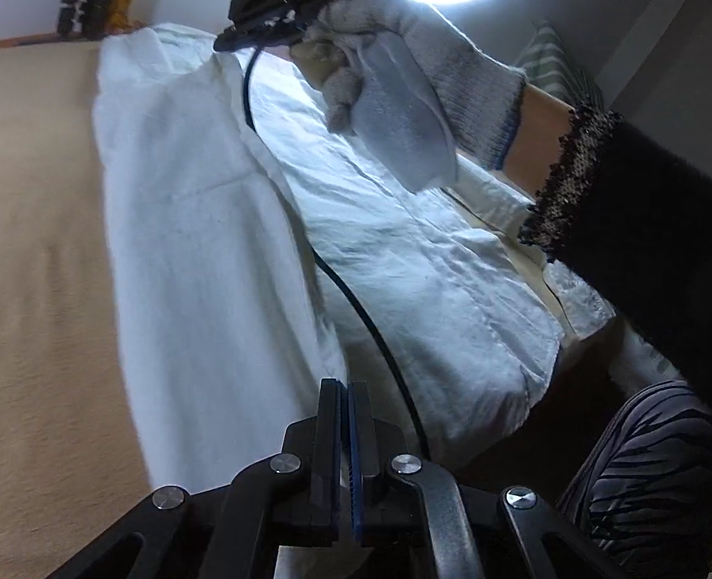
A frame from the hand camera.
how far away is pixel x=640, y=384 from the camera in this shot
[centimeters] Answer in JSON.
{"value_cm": 66.7}
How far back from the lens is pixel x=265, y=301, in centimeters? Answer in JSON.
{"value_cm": 15.3}
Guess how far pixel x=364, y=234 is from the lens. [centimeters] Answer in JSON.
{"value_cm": 27.0}
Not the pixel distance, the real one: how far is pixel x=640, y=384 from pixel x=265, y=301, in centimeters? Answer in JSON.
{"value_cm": 90.8}
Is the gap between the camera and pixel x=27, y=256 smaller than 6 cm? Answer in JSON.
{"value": false}
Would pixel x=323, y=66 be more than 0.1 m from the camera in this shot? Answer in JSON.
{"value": true}
